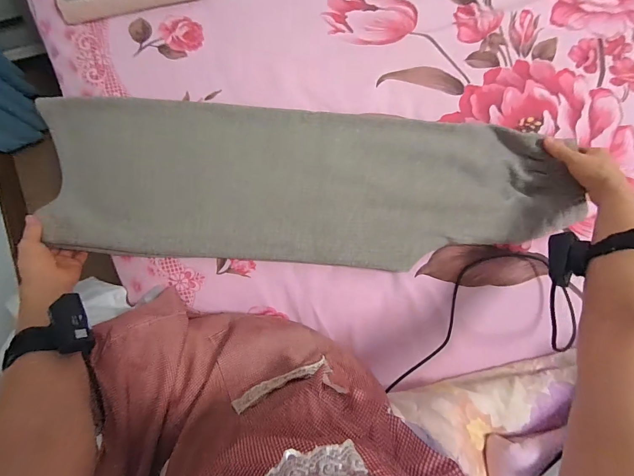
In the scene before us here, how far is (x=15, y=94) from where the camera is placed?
3.073ft

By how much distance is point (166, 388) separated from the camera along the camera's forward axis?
41.4 cm

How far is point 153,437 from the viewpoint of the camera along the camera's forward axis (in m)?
0.394

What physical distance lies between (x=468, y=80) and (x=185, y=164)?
0.557m

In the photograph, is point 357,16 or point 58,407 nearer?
point 58,407

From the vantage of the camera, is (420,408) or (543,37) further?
(543,37)

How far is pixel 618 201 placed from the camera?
0.434 metres

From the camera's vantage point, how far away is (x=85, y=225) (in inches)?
20.32

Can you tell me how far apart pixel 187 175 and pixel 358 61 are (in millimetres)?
389

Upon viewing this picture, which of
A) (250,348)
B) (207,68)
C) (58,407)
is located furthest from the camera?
(207,68)

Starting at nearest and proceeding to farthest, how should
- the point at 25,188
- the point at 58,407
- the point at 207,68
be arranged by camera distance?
1. the point at 58,407
2. the point at 207,68
3. the point at 25,188

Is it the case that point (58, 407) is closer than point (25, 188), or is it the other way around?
point (58, 407)

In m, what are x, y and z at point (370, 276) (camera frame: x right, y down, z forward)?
(0.094, 0.068, 0.561)

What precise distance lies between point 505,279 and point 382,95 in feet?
1.341

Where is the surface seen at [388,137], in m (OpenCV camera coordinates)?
(0.131, -0.182, 0.575)

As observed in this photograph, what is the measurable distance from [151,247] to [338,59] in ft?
1.592

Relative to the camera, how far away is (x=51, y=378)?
32.8 cm

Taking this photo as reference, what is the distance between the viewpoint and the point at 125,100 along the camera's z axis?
20.38 inches

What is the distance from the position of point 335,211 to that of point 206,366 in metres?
0.312

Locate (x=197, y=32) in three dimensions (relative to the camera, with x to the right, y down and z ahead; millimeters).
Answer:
(-223, -382, 588)

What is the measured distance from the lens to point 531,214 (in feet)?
1.818

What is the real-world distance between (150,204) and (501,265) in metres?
0.628

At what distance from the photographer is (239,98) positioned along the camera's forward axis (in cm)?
58.0
